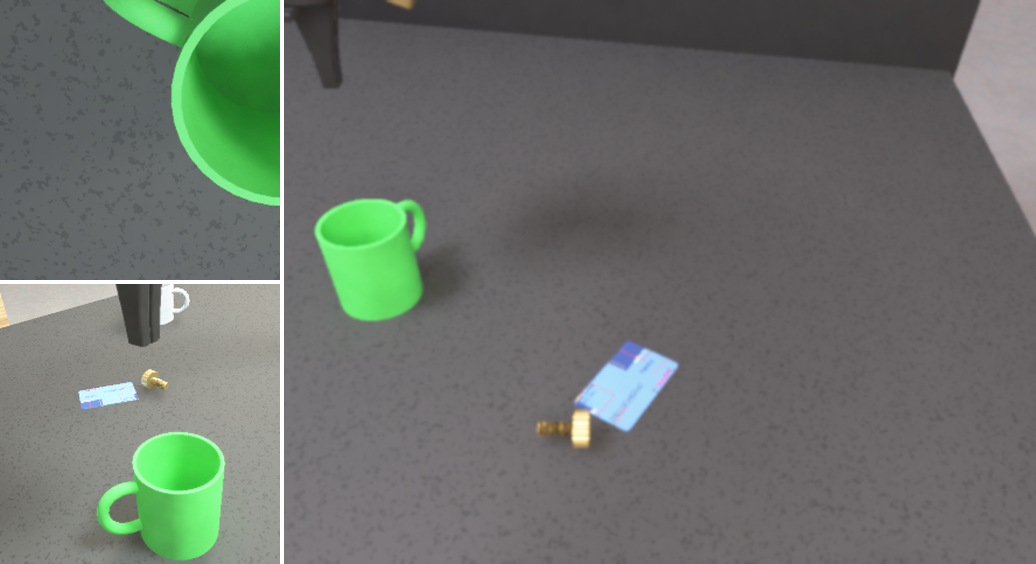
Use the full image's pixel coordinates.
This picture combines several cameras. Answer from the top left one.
**Question:** What's the z-distance of the mug at pixel [274, 72] from the camera? In cm, please.
**Answer:** 27.5

**Question:** Report the depth value at the spot at [195, 158]. In cm, please.
**Answer:** 20.8

**Question:** closer to camera: the spot at [1, 131] or the spot at [234, 131]?
**Answer:** spot at [234, 131]

**Question:** Tell me the distance from the viewpoint to the spot at [98, 27]. In cm, please.
**Answer:** 28.2

